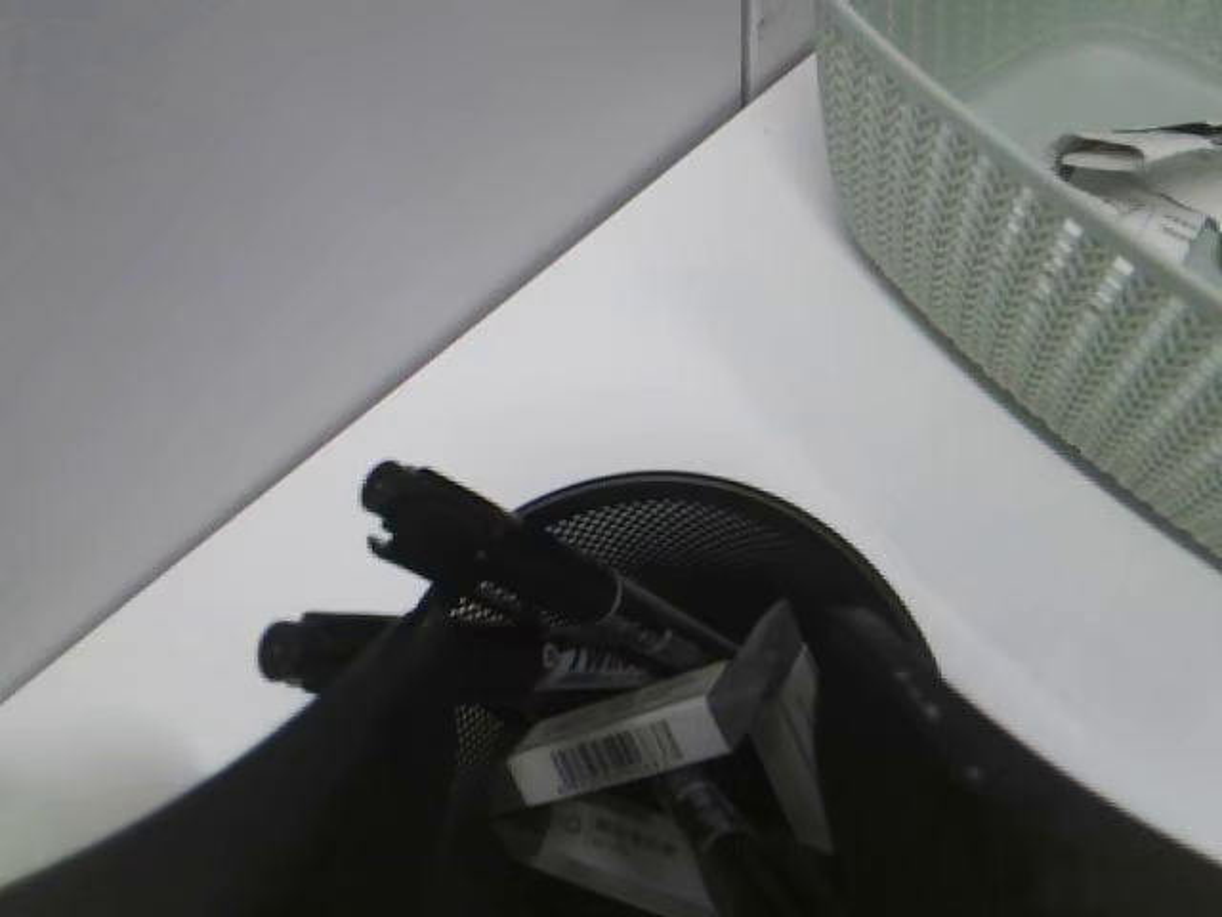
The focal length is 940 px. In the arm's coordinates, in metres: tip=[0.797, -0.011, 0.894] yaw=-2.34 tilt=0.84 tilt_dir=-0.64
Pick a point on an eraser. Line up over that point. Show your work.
Eraser: pixel (659, 726)
Going straight down, the gripper lands at: (648, 728)
Offset right in the picture ~ 0.002 m
Offset up in the picture ~ 0.001 m
Picture right, in the arm's axes = (cos(yaw), sin(yaw)) = (cos(-2.34), sin(-2.34)) = (-0.696, -0.718)
Picture up, in the arm's axes = (-sin(yaw), cos(yaw)) = (0.718, -0.696)
Move = offset right * picture right + offset up * picture up = 0.002 * (-0.696, -0.718) + 0.001 * (0.718, -0.696) = (-0.001, -0.002) m
Target = tip + move = (0.797, -0.011) + (-0.001, -0.002) = (0.796, -0.013) m
Distance to move = sqrt((-0.001)**2 + (-0.002)**2) = 0.002 m
Lined up before moving (within 0.02 m)? 0.002 < 0.02, so yes
